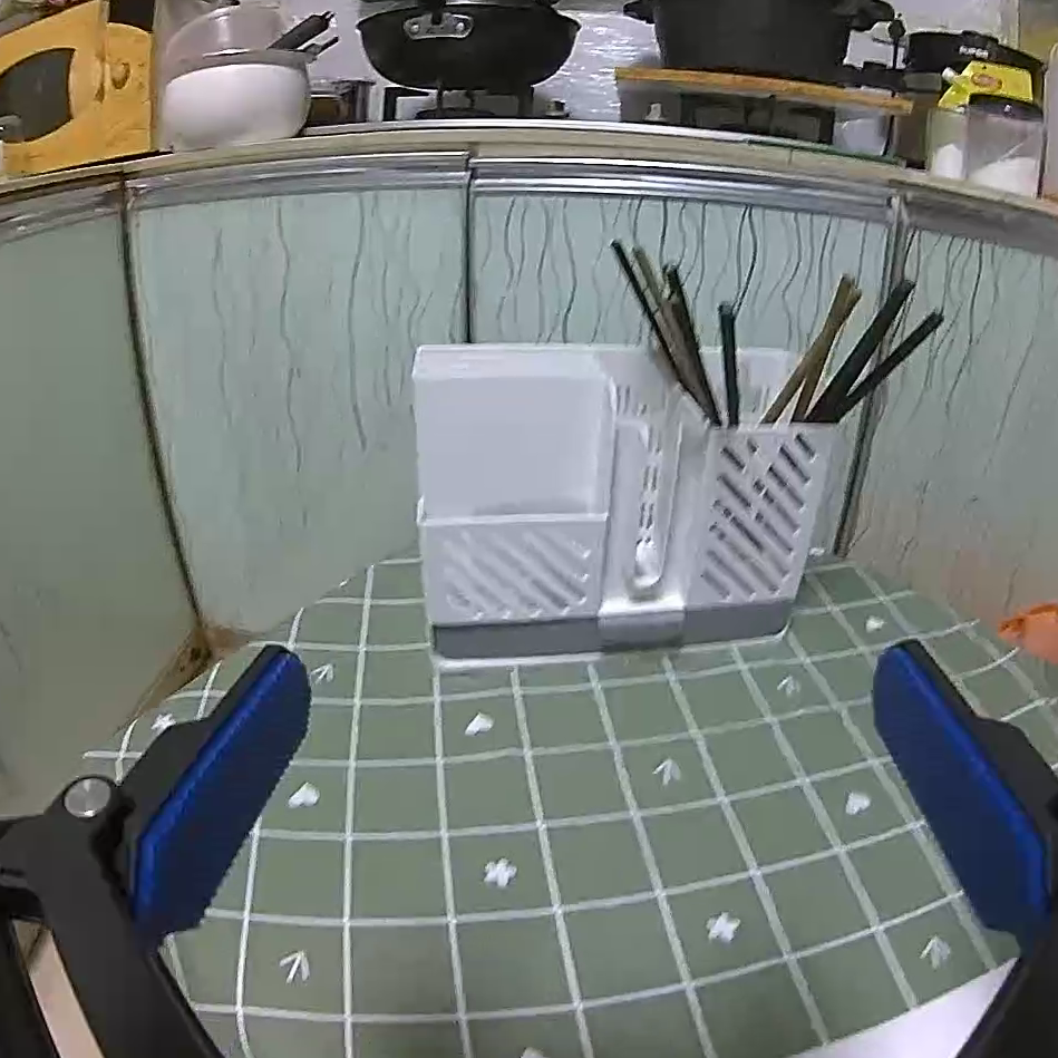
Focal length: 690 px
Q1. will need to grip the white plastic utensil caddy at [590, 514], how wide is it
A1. 0.238 m

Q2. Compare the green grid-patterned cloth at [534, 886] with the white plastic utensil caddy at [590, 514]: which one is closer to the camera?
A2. The green grid-patterned cloth

